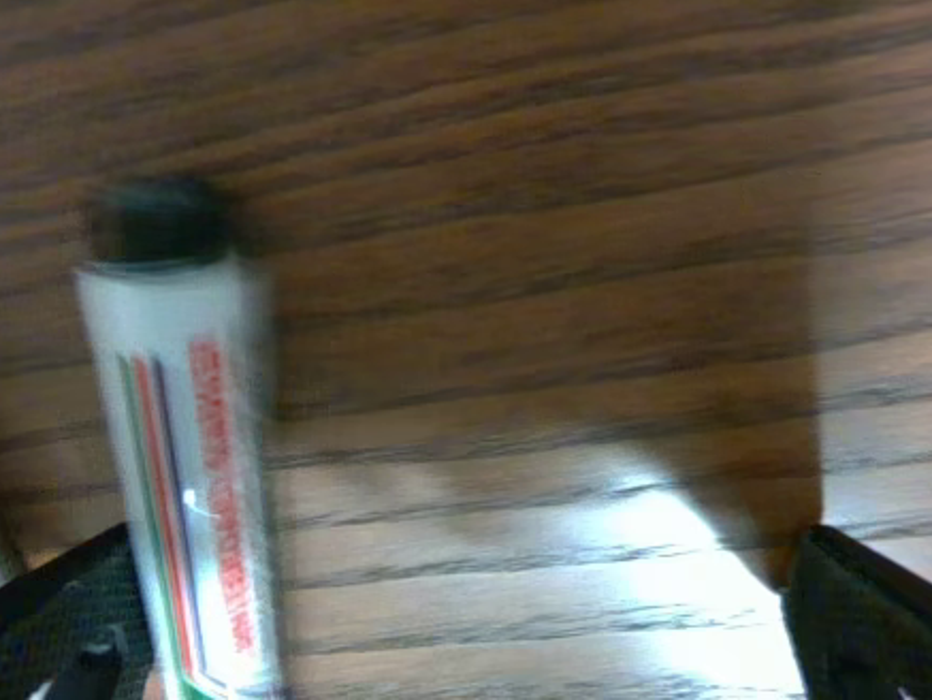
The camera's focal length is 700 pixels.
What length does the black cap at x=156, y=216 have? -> 1.7 cm.
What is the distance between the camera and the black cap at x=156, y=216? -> 7.9 cm.
